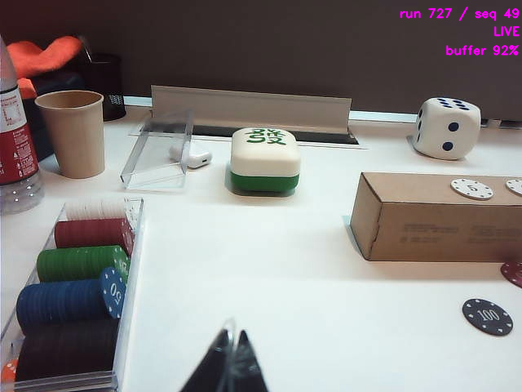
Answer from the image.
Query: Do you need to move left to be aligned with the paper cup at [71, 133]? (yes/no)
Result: yes
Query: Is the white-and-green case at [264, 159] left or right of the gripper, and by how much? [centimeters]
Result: About 0.2 centimeters right.
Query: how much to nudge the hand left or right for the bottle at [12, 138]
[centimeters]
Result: 24.1 centimeters left or so.
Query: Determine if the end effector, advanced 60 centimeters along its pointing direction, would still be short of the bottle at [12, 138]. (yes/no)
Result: no
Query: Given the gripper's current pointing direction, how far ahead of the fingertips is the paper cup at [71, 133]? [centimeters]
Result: Approx. 35.0 centimeters.
